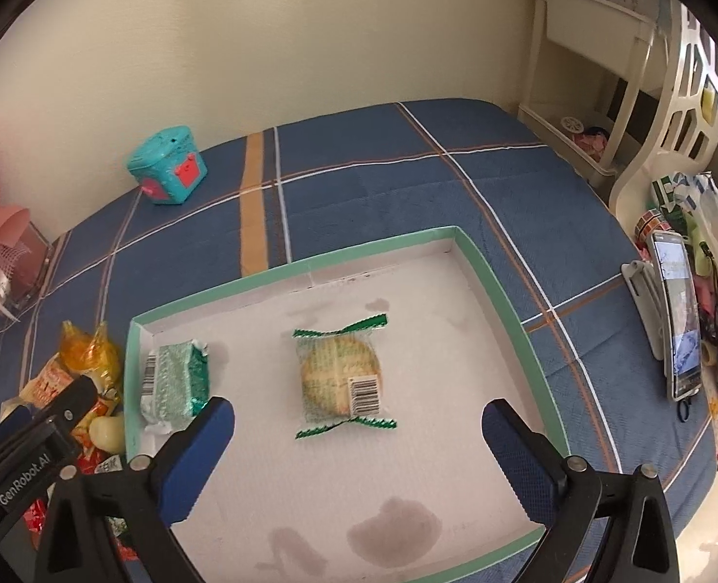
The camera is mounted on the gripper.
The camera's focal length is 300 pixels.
[INFO] the surface at 161,200 distance from lens: 31.6 cm.
[INFO] further back: the surface at 204,193 or the surface at 386,406: The surface at 204,193.
[INFO] the surface at 459,130 camera depth: 35.7 cm.
